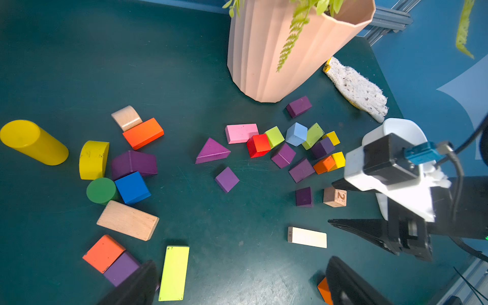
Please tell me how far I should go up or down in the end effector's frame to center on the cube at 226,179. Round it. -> down: 0.06 m
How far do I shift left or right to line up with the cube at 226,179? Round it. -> left: 0.02 m
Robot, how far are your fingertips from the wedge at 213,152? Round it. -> 0.19 m
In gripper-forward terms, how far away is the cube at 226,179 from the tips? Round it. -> 0.18 m
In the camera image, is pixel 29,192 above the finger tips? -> yes
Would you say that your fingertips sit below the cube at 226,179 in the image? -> yes
